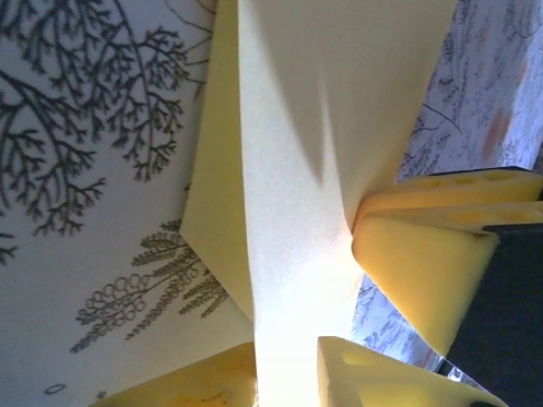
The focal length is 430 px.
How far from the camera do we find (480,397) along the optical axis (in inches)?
2.52

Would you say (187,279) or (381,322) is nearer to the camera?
(187,279)

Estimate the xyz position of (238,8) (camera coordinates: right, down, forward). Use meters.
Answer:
(-0.006, -0.033, 0.072)

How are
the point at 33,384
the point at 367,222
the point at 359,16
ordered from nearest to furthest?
the point at 33,384
the point at 359,16
the point at 367,222

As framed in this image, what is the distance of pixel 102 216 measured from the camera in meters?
0.065

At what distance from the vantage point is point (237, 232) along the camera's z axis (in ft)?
0.302

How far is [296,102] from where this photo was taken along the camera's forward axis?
0.093m

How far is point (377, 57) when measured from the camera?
0.377 ft

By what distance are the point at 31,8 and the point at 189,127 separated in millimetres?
29

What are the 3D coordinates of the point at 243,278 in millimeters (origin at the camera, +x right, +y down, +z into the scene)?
(-7, 17, 99)

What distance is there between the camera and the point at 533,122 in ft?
1.381

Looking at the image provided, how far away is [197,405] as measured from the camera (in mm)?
73

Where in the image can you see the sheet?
(315, 105)

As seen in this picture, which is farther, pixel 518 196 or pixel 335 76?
pixel 518 196

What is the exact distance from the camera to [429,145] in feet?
0.586

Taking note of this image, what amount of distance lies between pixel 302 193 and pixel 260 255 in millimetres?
19

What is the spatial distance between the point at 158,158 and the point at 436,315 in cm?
8.1

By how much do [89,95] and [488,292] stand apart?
0.095 m
